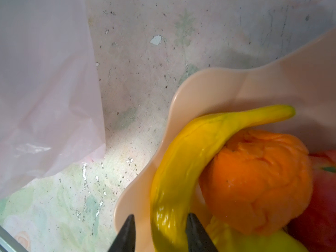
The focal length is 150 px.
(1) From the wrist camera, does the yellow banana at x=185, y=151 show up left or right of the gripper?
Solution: Hmm, right.
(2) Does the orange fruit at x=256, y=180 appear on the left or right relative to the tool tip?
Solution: The answer is right.
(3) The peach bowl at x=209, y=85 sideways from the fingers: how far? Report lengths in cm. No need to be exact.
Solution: From here, 3 centimetres right.
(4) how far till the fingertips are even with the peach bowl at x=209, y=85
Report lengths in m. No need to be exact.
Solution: Roughly 0.04 metres.
